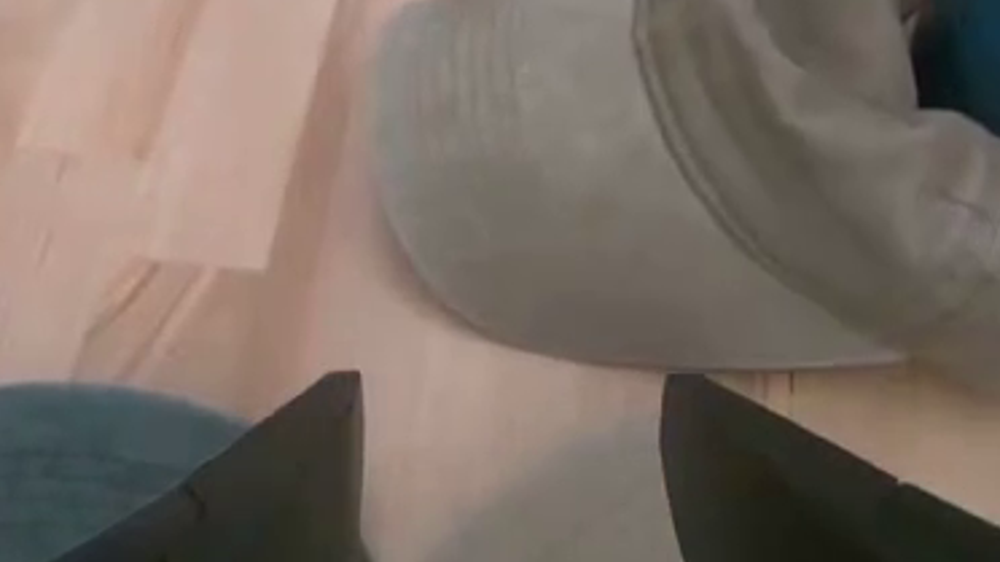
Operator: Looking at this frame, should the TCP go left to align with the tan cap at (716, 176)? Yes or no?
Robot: no
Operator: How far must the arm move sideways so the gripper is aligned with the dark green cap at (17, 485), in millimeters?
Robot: 102 mm left
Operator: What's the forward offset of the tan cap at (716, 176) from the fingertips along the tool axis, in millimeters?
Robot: 108 mm
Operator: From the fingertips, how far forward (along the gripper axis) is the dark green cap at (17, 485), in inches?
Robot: 2.4 in
